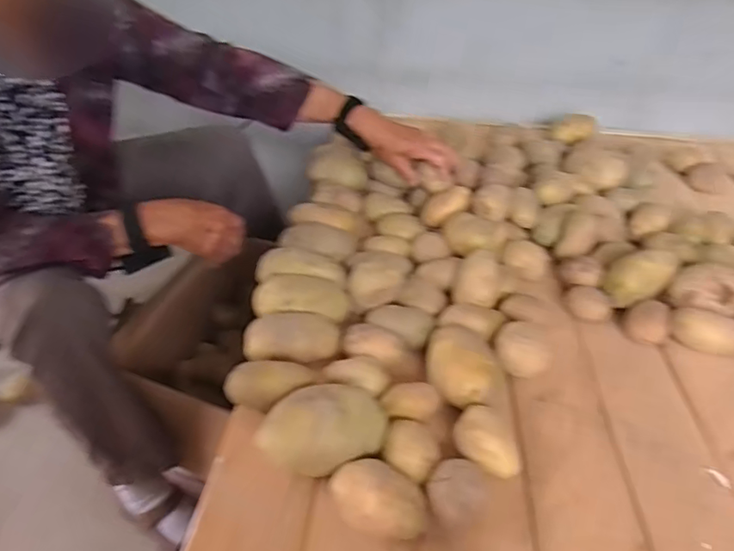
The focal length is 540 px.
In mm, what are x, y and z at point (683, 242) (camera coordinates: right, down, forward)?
(475, -50, 809)

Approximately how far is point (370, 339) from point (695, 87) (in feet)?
2.980

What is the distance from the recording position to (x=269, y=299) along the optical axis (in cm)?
65.0

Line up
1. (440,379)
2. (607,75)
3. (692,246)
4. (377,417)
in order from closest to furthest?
(377,417) < (440,379) < (692,246) < (607,75)

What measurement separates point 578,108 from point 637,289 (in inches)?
23.25

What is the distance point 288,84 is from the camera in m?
0.822

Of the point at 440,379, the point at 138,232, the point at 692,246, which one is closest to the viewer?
the point at 440,379

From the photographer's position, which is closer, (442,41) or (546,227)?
(546,227)

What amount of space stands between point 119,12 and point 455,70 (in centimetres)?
67.0

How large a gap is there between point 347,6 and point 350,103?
1.107 ft

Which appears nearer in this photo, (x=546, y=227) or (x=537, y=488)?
(x=537, y=488)

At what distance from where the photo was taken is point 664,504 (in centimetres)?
50.9

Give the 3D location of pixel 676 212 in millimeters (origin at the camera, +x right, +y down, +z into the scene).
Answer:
(480, -98, 836)

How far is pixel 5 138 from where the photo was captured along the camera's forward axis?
25.82 inches

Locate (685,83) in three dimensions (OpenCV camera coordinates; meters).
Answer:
(0.632, -0.382, 1.071)

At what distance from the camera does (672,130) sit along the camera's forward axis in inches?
43.47

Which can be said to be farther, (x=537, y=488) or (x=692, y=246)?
(x=692, y=246)

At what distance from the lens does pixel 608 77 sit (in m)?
1.118

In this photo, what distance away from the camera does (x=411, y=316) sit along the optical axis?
0.655 metres

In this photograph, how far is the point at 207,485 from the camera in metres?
0.488

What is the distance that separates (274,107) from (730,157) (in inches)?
36.17

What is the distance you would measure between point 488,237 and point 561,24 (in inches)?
24.81

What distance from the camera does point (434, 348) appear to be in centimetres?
59.3
